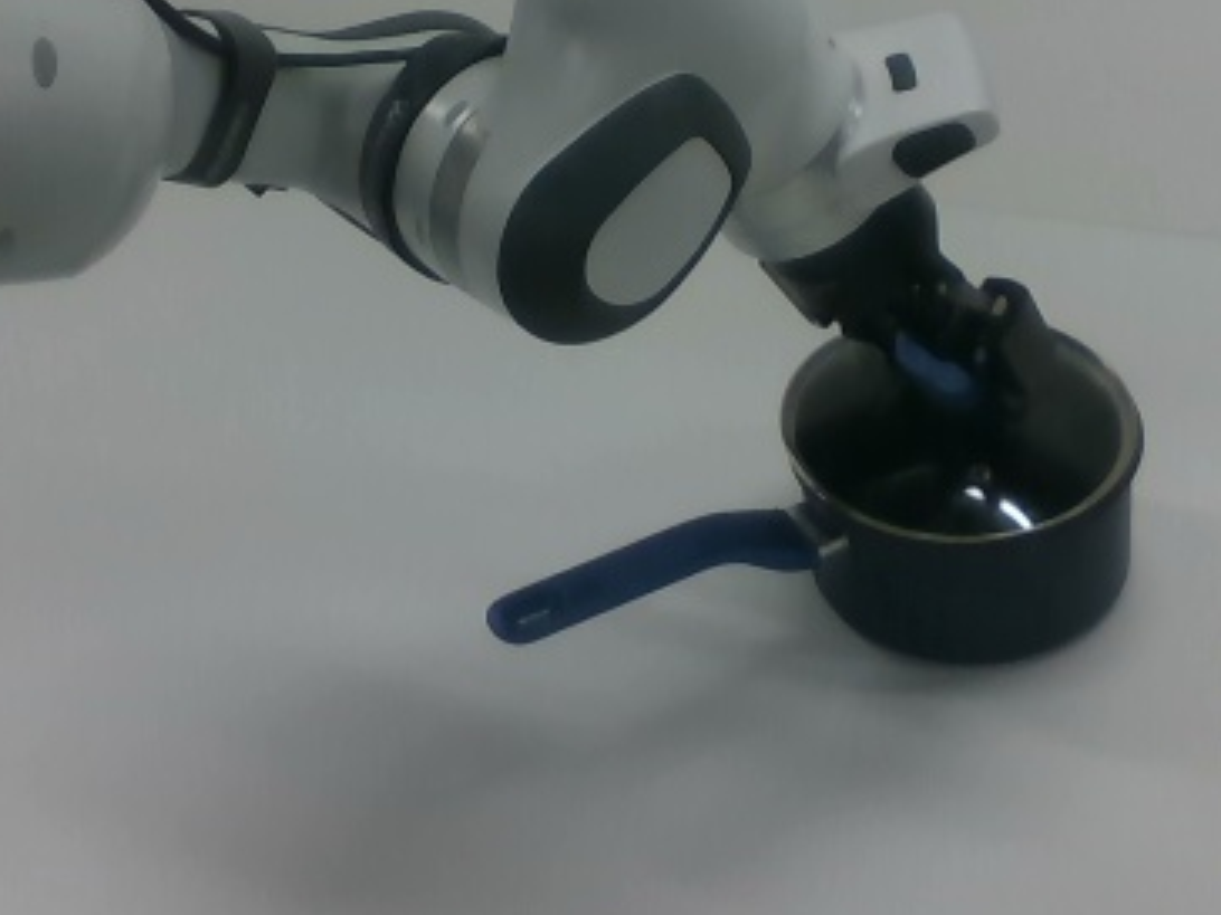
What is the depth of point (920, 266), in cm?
87.1
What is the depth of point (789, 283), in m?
0.88
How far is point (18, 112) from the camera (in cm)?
58.1
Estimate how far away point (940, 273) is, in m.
0.88
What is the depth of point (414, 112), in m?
0.78
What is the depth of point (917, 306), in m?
0.89
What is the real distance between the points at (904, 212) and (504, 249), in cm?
20.4
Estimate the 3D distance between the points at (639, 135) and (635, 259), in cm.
4.6
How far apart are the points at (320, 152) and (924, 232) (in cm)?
26.0
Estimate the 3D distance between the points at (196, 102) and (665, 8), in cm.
17.6
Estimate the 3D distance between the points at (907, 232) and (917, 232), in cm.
0.8
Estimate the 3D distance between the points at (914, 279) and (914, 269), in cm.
0.5
